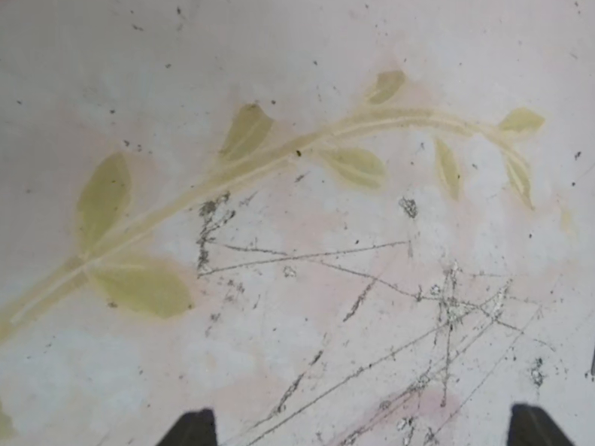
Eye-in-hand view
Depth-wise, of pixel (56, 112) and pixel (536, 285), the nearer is pixel (56, 112).
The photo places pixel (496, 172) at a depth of 212 mm.
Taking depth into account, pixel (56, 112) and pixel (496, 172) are 166 mm apart.
